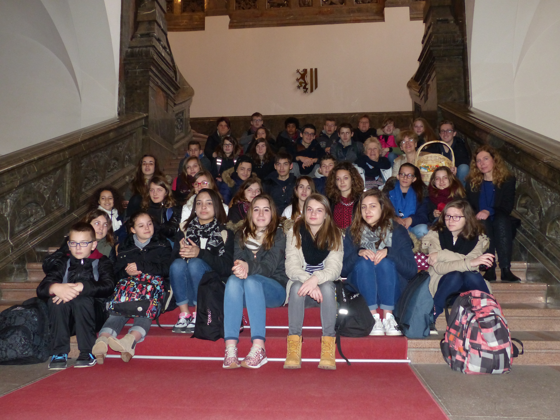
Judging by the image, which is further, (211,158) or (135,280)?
(211,158)

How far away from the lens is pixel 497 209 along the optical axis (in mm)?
3812

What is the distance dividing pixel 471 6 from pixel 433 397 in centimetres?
543

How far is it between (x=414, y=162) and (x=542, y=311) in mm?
2339

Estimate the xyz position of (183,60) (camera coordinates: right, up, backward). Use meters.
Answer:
(-2.25, 3.49, -10.62)

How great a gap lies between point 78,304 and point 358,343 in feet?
5.87

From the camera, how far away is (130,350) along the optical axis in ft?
9.21

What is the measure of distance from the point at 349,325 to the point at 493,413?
103cm

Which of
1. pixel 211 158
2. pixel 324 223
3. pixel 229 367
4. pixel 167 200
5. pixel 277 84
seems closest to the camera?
pixel 229 367

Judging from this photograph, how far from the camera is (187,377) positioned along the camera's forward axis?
2.53 m

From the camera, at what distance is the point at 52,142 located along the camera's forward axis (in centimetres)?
459

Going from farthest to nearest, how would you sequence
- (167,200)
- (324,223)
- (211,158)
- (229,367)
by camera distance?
(211,158) > (167,200) > (324,223) > (229,367)

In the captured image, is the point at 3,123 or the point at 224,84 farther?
the point at 224,84

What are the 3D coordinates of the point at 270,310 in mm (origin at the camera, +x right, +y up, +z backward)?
(-71, -725, -3281)

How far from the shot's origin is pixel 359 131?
6840mm

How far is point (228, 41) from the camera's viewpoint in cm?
1055

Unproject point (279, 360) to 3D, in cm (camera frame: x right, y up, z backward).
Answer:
(0, -95, -286)

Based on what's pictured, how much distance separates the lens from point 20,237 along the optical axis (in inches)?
158

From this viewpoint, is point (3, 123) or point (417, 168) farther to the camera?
point (3, 123)

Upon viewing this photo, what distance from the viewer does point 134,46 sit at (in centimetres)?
655

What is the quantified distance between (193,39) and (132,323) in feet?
28.8

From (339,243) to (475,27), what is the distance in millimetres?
4369

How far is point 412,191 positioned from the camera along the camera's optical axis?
13.9 feet
